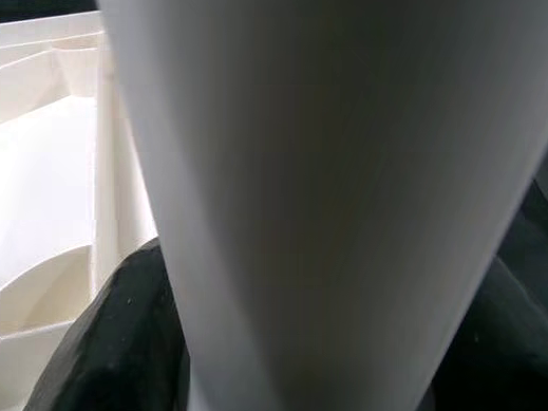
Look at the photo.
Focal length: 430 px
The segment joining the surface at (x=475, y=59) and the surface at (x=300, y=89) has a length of 0.02 meters.
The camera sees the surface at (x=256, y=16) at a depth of 0.04 meters.
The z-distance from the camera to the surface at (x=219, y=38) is 0.04 meters.
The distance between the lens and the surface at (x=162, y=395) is 0.06 meters.
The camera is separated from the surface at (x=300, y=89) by 0.05 meters.
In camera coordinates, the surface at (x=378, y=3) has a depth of 0.04 meters.
